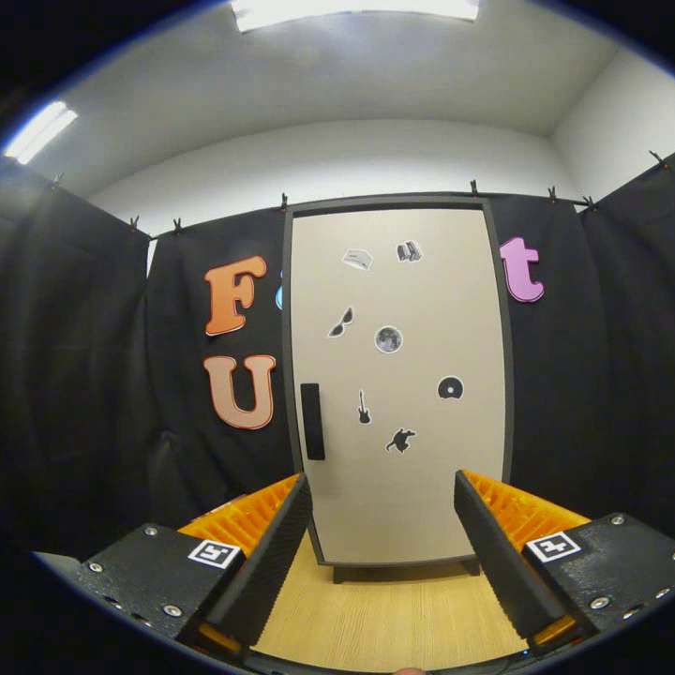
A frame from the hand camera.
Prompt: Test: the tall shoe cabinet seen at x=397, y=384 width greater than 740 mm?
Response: No

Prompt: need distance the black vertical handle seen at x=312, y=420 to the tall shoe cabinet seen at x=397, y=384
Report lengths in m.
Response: 0.153

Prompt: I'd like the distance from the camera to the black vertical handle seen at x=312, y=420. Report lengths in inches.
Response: 18.8

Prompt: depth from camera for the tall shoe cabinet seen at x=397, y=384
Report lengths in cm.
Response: 49.3

